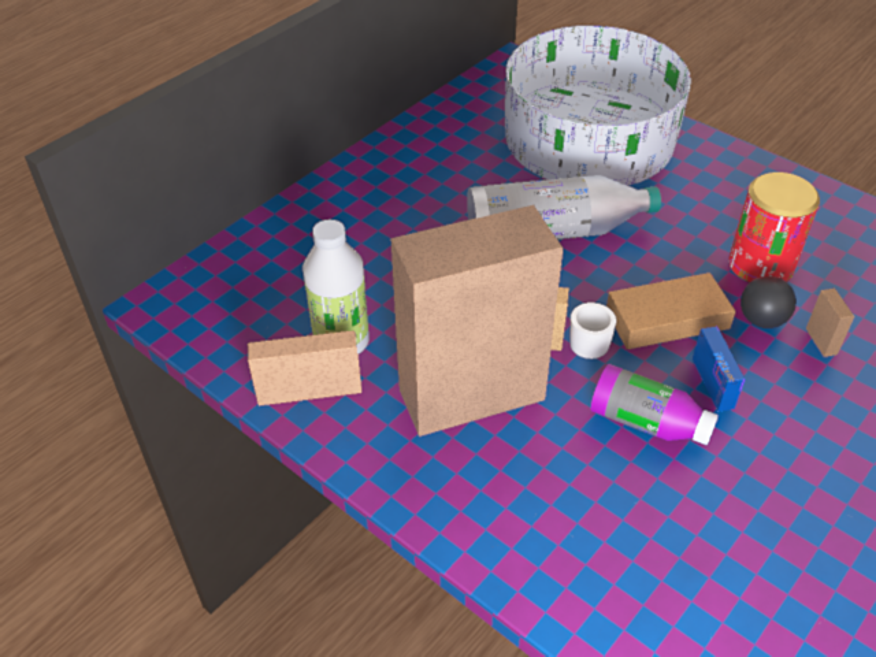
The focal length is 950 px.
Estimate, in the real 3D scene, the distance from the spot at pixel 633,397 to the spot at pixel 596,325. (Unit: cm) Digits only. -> 13
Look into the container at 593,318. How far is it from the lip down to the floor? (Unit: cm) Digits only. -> 3
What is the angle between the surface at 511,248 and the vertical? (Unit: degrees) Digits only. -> 90
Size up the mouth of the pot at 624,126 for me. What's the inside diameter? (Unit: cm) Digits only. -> 23
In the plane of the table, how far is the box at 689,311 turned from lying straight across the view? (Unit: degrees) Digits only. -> 14
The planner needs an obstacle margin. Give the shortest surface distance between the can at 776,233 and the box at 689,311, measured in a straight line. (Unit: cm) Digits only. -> 4
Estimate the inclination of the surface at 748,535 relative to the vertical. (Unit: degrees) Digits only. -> 90
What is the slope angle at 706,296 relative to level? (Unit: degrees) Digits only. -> 0
